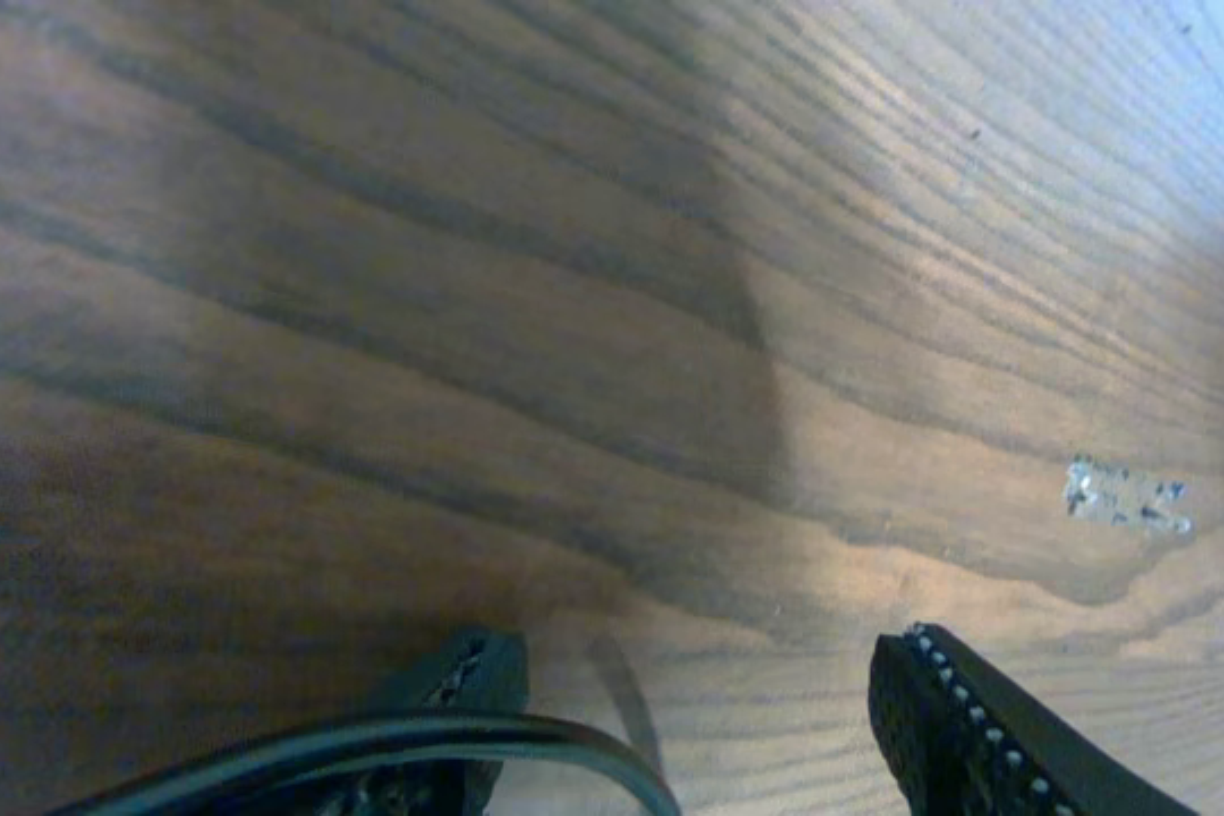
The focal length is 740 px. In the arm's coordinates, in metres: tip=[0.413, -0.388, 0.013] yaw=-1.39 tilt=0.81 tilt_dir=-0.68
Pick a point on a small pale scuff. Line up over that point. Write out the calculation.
Small pale scuff: pixel (1125, 493)
Where the gripper would land: (616, 638)
Offset right in the image ≈ 0.168 m
Offset up in the image ≈ 0.015 m
Image right, in the arm's axes = (cos(yaw), sin(yaw)) = (cos(-1.39), sin(-1.39)) = (0.180, -0.984)
Image up, in the arm's axes = (-sin(yaw), cos(yaw)) = (0.984, 0.180)
Move = offset right * image right + offset up * image up = 0.168 * (0.180, -0.984) + 0.015 * (0.984, 0.180) = (0.045, -0.163) m
Goal = tip + move = (0.413, -0.388) + (0.045, -0.163) = (0.458, -0.551) m
Distance to move = sqrt(0.045^2 + (-0.163)^2) = 0.169 m
Lined up before moving (within 0.02 m)? 0.169 >= 0.02, so no
